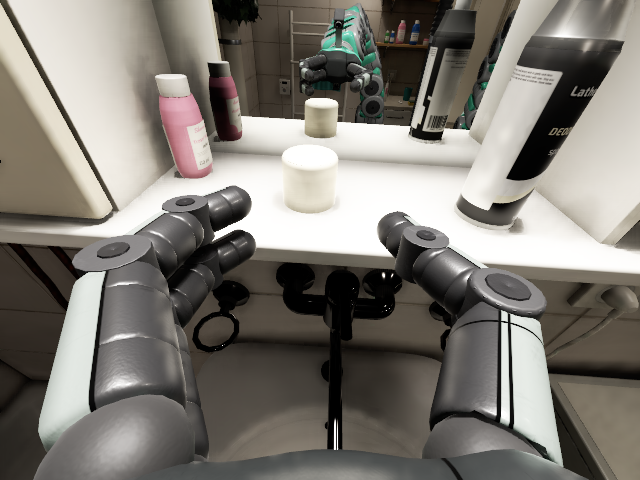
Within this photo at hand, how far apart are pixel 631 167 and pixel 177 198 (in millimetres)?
292

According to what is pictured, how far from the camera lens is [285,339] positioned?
0.589m

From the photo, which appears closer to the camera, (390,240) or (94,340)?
(94,340)

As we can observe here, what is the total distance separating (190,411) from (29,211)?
0.234 m

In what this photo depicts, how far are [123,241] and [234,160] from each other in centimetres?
24.4

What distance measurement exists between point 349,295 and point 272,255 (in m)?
0.178

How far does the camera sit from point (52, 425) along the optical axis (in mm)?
36

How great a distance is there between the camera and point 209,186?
247mm

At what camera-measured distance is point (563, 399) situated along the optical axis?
1.741 ft

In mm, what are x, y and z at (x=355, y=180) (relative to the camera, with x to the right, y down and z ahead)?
(37, -62, 270)

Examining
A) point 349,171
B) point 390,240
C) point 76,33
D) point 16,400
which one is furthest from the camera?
point 16,400

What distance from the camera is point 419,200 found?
9.59 inches

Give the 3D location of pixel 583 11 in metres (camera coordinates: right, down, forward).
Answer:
(0.136, -0.118, 0.134)

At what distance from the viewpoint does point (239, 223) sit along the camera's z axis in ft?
0.669

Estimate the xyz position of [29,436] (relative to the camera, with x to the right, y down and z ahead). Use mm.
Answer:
(-1087, 735, 972)

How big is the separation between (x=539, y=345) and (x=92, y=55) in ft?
0.919

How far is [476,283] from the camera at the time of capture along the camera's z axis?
79 mm

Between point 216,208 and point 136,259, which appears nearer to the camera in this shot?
point 136,259

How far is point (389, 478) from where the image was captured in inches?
1.22

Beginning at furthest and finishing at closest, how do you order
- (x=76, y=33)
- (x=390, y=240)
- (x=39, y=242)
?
(x=39, y=242) > (x=76, y=33) > (x=390, y=240)

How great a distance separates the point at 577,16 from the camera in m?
0.136

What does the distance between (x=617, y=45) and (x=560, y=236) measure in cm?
12.8
